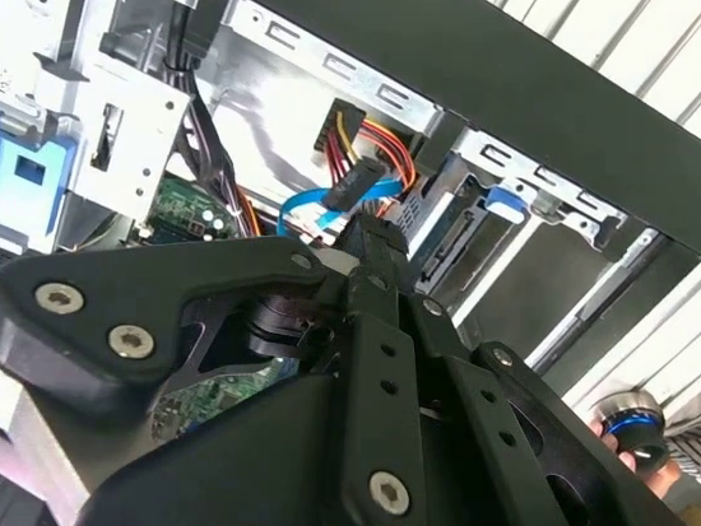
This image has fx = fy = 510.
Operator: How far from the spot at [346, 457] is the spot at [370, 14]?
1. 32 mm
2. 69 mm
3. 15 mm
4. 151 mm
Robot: 4
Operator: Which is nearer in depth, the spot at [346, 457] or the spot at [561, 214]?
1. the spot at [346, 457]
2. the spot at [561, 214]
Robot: 1
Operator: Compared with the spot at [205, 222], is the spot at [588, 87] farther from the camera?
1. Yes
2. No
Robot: 2
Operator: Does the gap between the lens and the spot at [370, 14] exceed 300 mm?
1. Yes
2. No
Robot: 2
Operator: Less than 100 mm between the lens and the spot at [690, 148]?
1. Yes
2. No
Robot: 2
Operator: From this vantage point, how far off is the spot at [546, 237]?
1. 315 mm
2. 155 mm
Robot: 1
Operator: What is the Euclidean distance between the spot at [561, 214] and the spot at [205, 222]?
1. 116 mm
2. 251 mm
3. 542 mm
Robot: 2
